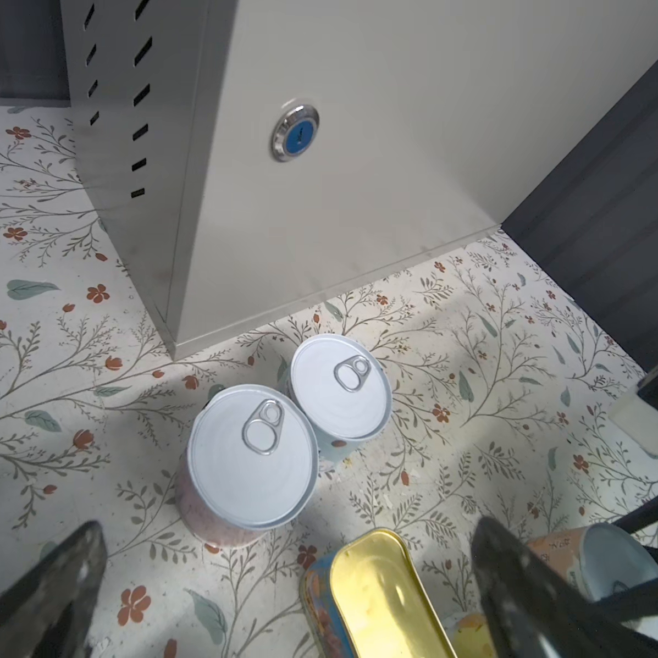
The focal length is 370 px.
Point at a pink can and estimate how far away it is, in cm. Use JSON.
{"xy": [252, 455], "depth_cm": 20.4}
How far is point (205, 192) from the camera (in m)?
0.177
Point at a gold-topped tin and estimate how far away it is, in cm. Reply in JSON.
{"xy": [381, 592], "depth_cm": 20.0}
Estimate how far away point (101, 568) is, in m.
0.094
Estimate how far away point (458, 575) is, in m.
0.269
